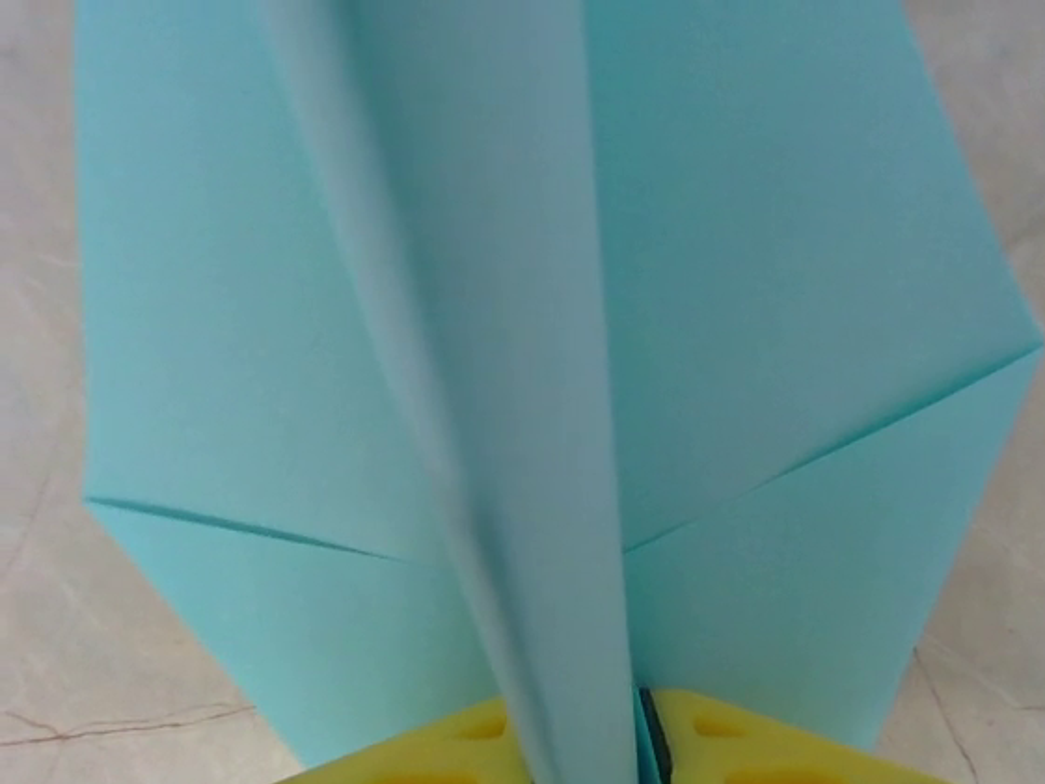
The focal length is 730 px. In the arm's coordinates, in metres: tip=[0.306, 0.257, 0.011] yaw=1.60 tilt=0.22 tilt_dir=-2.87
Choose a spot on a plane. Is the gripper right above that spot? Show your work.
Plane: pixel (746, 280)
Where the gripper would land: (599, 725)
Offset right in the image ≈ 0.016 m
Offset up in the image ≈ 0.055 m
Image right, in the arm's axes = (cos(yaw), sin(yaw)) = (cos(1.60), sin(1.60)) = (-0.029, 1.000)
Image up, in the arm's axes = (-sin(yaw), cos(yaw)) = (-1.000, -0.029)
Move = offset right × image right + offset up × image up = 0.016 × (-0.029, 1.000) + 0.055 × (-1.000, -0.029) = (-0.055, 0.014) m
Goal = tip + move = (0.306, 0.257) + (-0.055, 0.014) = (0.251, 0.271) m
Distance to move = √((-0.055)² + 0.014²) = 0.057 m
Lined up (within 0.02 m)? 0.057 ≥ 0.02, so no
